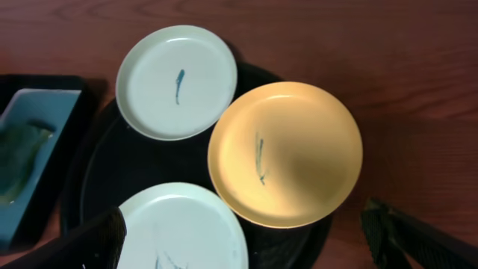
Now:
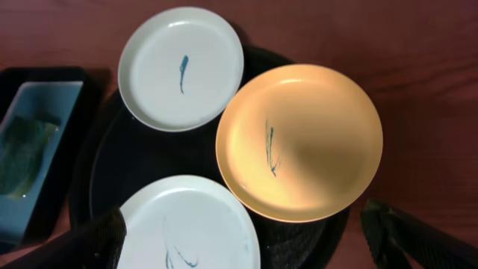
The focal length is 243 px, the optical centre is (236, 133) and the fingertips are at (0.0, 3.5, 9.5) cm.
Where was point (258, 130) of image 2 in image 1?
[249, 141]
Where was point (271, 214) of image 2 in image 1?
[260, 221]
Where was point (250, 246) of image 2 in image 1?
[239, 252]
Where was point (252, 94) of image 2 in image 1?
[244, 107]
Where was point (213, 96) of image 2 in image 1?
[206, 107]
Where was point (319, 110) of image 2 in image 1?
[306, 125]
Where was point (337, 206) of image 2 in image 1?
[320, 213]
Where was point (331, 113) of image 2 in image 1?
[316, 127]
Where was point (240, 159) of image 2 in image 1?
[230, 168]
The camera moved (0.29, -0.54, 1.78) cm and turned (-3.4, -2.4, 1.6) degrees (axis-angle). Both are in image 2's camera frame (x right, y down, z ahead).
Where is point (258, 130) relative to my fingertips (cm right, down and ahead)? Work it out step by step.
Match in image 1: (249, 141)
Lens distortion: small
With the camera's turn undone = (249, 141) rotated by (3.4, 2.4, -1.6) degrees = (259, 126)
Disparity in y = 126 - 130 = -4 px, too small to triangulate
Depth by eye ≈ 30.3 cm
Right of the camera = (x - centre x) · depth / focal length = (258 - 236) · 30.3 / 243 = 2.7 cm
Down from the camera = (y - centre y) · depth / focal length = (130 - 133) · 30.3 / 243 = -0.4 cm
From the fingertips = (right, down, depth) - fingertips = (2.7, -0.4, 30.3) - (0.0, 3.5, 9.5) = (2.7, -3.9, 20.8) cm
If I closed now, would that point be between the fingertips? no
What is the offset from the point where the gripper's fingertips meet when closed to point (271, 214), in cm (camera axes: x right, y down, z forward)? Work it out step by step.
Match in image 1: (260, 221)
Lens distortion: small
With the camera's turn undone = (260, 221) rotated by (3.4, 2.4, -1.6) degrees = (272, 205)
Disparity in y = 205 - 214 = -9 px, too small to triangulate
Depth by eye ≈ 26.0 cm
Right of the camera = (x - centre x) · depth / focal length = (271 - 236) · 26.0 / 243 = 3.7 cm
Down from the camera = (y - centre y) · depth / focal length = (214 - 133) · 26.0 / 243 = 8.7 cm
From the fingertips = (right, down, depth) - fingertips = (3.7, 8.7, 26.0) - (0.0, 3.5, 9.5) = (3.7, 5.2, 16.5) cm
If I closed now, would that point be between the fingertips? no
